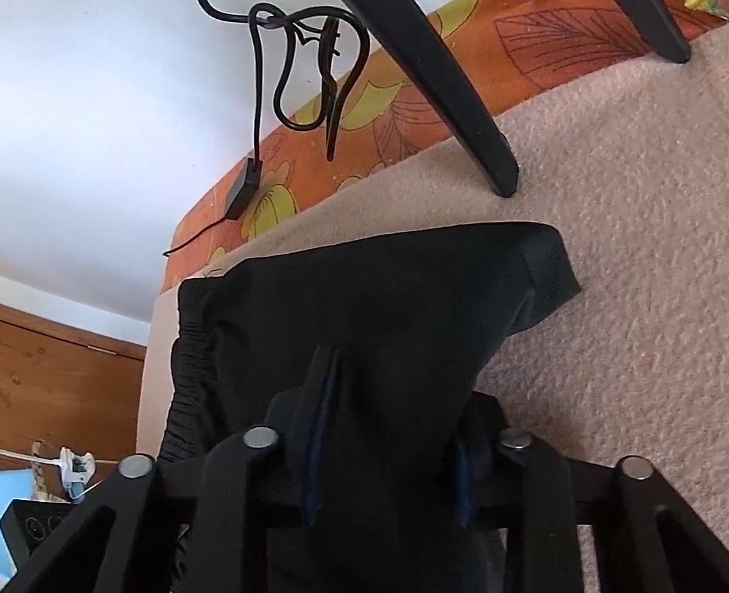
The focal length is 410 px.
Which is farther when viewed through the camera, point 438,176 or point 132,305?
point 132,305

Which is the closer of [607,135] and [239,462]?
[239,462]

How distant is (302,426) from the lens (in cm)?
8.5

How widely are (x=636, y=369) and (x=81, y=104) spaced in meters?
0.385

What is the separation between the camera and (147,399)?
16.51 inches

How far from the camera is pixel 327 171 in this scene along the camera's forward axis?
221 millimetres

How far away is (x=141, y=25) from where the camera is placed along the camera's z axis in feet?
0.612

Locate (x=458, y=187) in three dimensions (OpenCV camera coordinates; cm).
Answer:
(3.4, -3.9, 14.5)

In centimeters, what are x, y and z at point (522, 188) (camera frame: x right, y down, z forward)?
(5.1, -3.4, 12.3)

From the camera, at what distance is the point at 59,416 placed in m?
1.132

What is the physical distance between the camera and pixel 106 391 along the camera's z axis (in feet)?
4.363

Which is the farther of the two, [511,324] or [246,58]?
[246,58]

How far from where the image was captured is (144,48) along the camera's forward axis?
206 mm

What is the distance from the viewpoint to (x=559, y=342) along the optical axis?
0.104 metres

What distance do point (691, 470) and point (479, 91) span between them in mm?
153

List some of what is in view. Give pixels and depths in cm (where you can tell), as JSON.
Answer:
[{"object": "blanket", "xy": [712, 234], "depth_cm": 7.5}, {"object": "pants", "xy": [377, 301]}]

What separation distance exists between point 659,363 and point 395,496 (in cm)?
7.7

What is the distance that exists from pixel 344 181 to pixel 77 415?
150.4 cm
